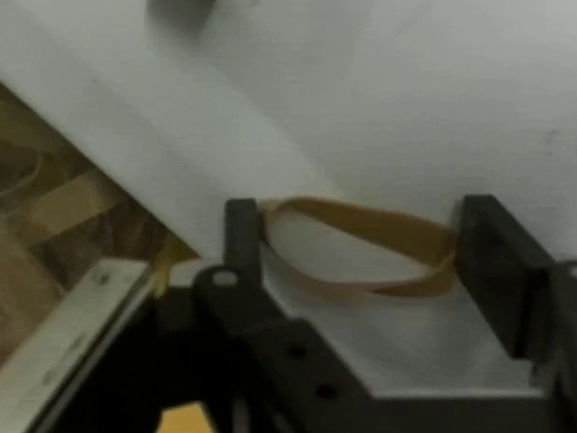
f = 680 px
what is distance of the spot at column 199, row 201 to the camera 17.6 cm
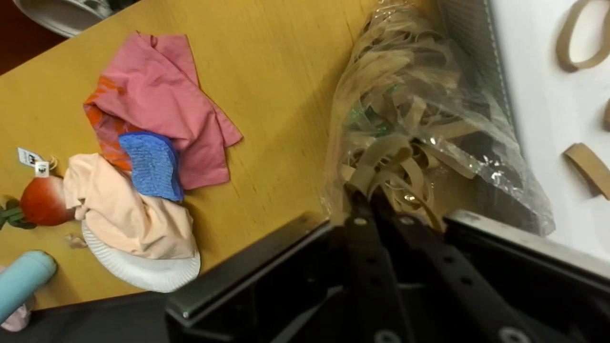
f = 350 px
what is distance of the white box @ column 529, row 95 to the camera 25.4 cm
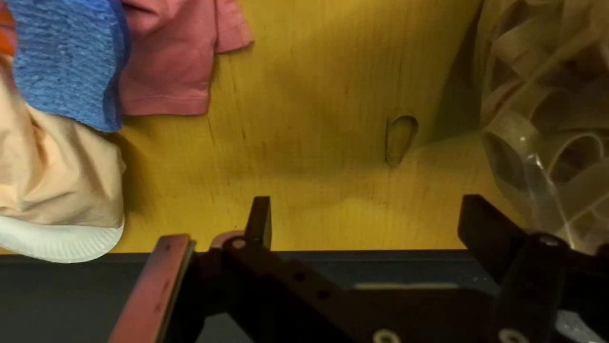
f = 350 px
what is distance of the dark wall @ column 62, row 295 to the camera 44.6 cm
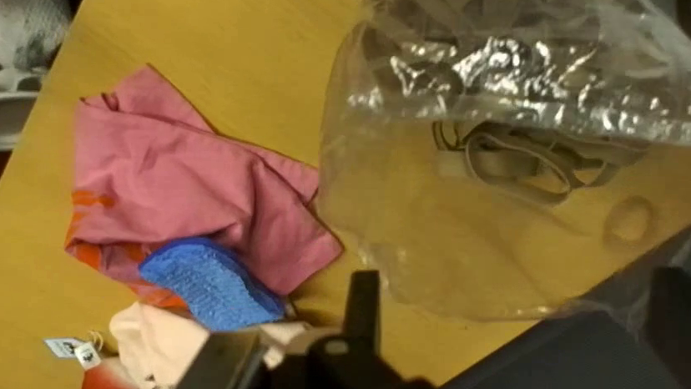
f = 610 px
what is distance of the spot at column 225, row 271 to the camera 46.8 cm
